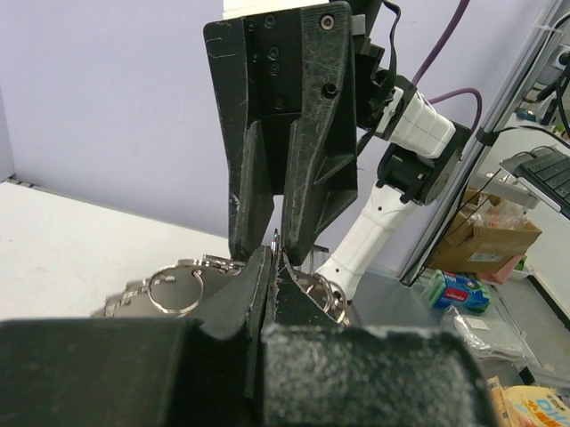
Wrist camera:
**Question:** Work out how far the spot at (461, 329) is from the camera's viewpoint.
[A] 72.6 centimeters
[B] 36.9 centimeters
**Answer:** A

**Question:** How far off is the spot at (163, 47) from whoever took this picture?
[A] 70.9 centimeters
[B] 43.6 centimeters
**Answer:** A

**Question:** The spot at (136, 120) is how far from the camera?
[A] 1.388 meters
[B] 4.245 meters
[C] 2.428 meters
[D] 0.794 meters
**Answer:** D

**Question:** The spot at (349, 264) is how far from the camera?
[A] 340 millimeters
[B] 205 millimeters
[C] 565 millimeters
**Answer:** C

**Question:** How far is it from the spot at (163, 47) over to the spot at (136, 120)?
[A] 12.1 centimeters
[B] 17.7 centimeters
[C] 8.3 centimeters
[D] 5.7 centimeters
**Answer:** B

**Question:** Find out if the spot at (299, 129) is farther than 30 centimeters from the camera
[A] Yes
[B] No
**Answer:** B

